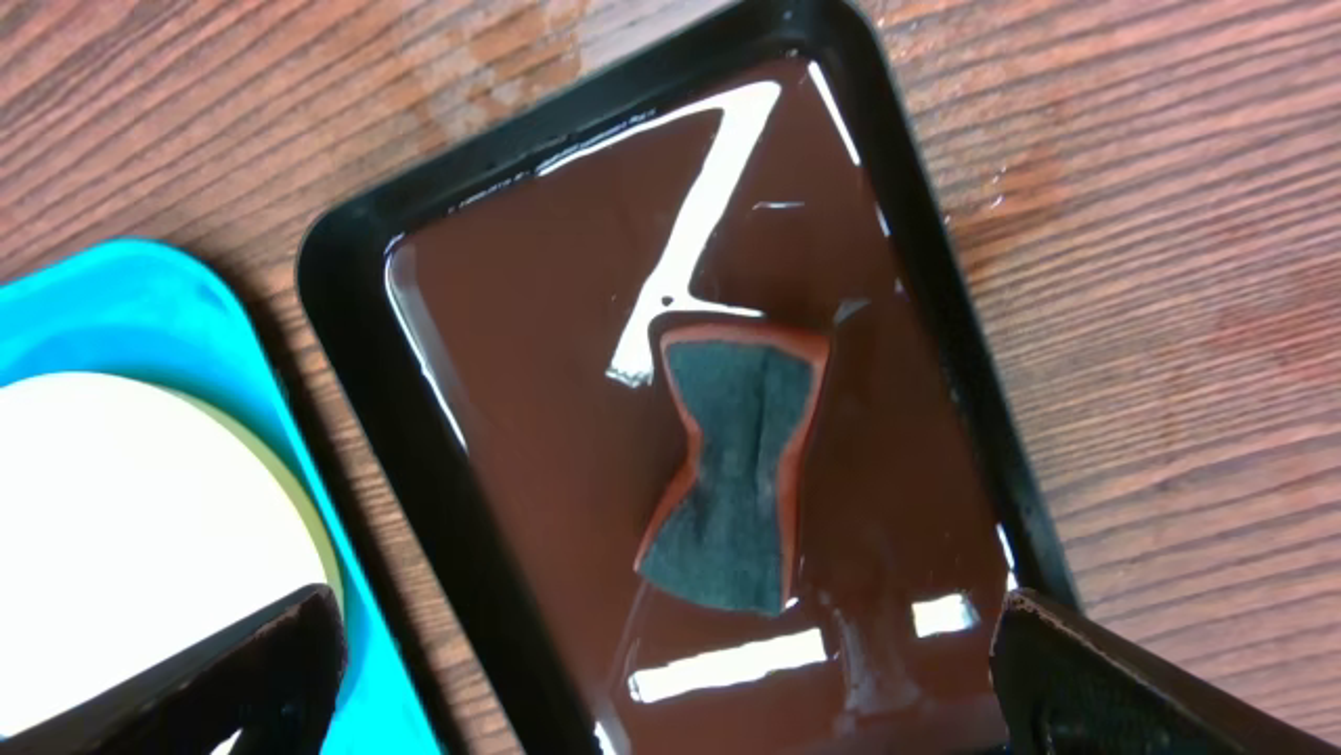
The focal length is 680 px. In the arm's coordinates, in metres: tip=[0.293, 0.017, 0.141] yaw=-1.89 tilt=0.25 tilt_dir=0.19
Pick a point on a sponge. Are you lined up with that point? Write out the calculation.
Sponge: at (734, 472)
Where the gripper would land: (715, 406)
Gap right in the picture: about 0.007 m
Gap up in the picture: about -0.021 m
Picture right, in the arm's axes = (cos(yaw), sin(yaw)) = (cos(-1.89), sin(-1.89)) = (-0.314, -0.949)
Picture up, in the arm's axes = (-sin(yaw), cos(yaw)) = (0.949, -0.314)
Move = gap right * picture right + gap up * picture up = 0.007 * (-0.314, -0.949) + (-0.021) * (0.949, -0.314) = (-0.022, 0.000) m
Target = tip + move = (0.293, 0.017) + (-0.022, 0.000) = (0.271, 0.017) m
Distance to move = sqrt((-0.022)^2 + 0.000^2) = 0.022 m
Lined up (within 0.02 m)? 0.022 >= 0.02, so no
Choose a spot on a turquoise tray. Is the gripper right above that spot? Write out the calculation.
Turquoise tray: at (231, 357)
Where the gripper would land: (715, 406)
Gap right in the picture: about -0.192 m
Gap up in the picture: about 0.005 m
Picture right, in the arm's axes = (cos(yaw), sin(yaw)) = (cos(-1.89), sin(-1.89)) = (-0.314, -0.949)
Picture up, in the arm's axes = (-sin(yaw), cos(yaw)) = (0.949, -0.314)
Move = gap right * picture right + gap up * picture up = -0.192 * (-0.314, -0.949) + 0.005 * (0.949, -0.314) = (0.065, 0.181) m
Target = tip + move = (0.293, 0.017) + (0.065, 0.181) = (0.358, 0.198) m
Distance to move = sqrt(0.065^2 + 0.181^2) = 0.192 m
Lined up (within 0.02 m)? 0.192 >= 0.02, so no
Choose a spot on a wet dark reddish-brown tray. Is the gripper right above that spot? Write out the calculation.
Wet dark reddish-brown tray: at (524, 275)
Where the gripper would land: (715, 406)
Gap right in the picture: about -0.069 m
Gap up in the picture: about 0.038 m
Picture right, in the arm's axes = (cos(yaw), sin(yaw)) = (cos(-1.89), sin(-1.89)) = (-0.314, -0.949)
Picture up, in the arm's axes = (-sin(yaw), cos(yaw)) = (0.949, -0.314)
Move = gap right * picture right + gap up * picture up = -0.069 * (-0.314, -0.949) + 0.038 * (0.949, -0.314) = (0.058, 0.054) m
Target = tip + move = (0.293, 0.017) + (0.058, 0.054) = (0.351, 0.071) m
Distance to move = sqrt(0.058^2 + 0.054^2) = 0.079 m
Lined up (within 0.02 m)? 0.079 >= 0.02, so no
